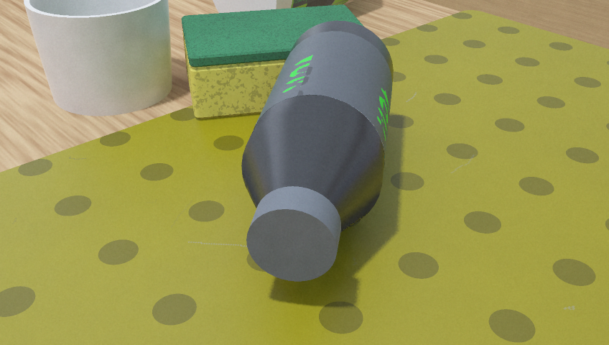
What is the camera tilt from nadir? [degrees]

57 deg

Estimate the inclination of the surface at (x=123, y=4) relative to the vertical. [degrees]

3 deg

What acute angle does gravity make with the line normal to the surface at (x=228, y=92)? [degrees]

90 deg

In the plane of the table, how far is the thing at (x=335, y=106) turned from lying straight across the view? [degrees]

81 deg

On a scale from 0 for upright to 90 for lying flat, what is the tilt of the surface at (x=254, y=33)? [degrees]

90 deg

